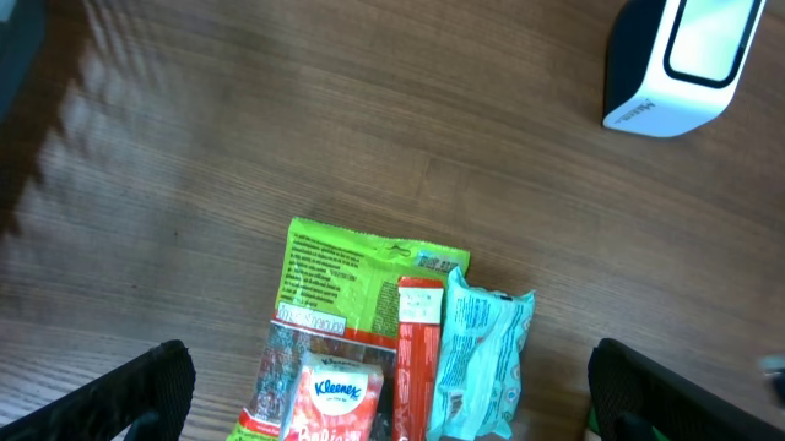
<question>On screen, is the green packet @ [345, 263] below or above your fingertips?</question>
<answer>Above</answer>
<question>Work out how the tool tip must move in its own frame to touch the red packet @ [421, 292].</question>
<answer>Right: 2.1 cm, down: 10.1 cm, forward: 16.6 cm</answer>
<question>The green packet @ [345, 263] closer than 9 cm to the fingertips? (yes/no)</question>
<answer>No</answer>
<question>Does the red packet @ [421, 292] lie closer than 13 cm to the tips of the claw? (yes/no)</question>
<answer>No</answer>
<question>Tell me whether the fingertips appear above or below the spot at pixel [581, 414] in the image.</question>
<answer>Above</answer>
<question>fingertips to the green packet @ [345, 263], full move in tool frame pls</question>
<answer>Left: 3.4 cm, down: 8.1 cm, forward: 17.3 cm</answer>
